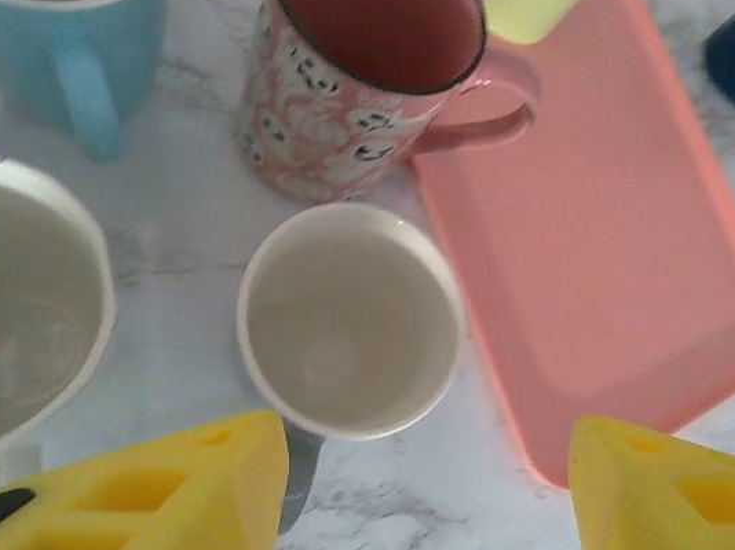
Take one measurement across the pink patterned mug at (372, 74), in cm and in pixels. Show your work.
Actual span ≈ 12.4 cm
Endpoints: (248, 74), (536, 74)
Span in pixels = 536 - 248 = 288 px
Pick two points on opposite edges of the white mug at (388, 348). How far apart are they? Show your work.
Actual span ≈ 7.5 cm
Endpoints: (251, 380), (464, 331)
Span in pixels = √((464 - 251)² + (380 - 331)²) = 219 px
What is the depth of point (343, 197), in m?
0.285
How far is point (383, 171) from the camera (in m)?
0.270
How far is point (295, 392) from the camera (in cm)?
26.0
